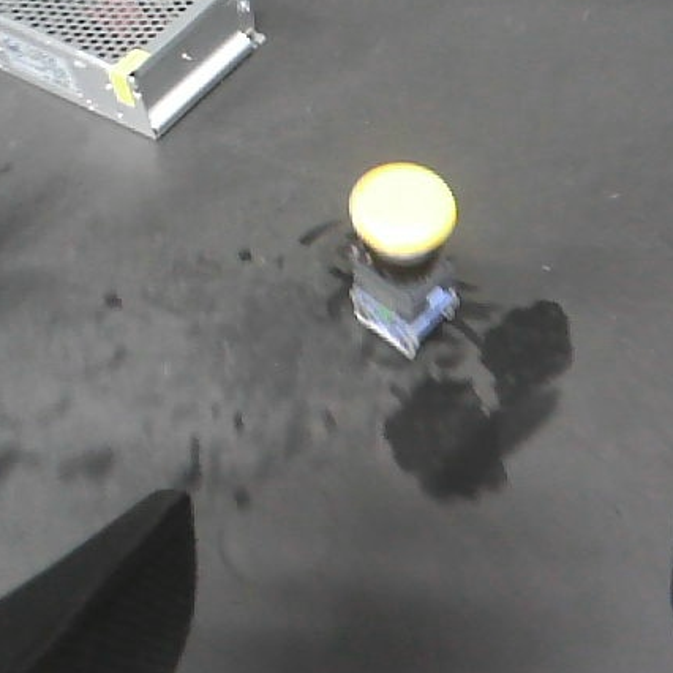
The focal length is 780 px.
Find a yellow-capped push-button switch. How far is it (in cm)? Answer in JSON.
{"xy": [402, 207], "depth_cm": 28.7}
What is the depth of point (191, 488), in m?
0.30
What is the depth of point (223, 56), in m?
0.43
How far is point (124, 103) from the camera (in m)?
0.39
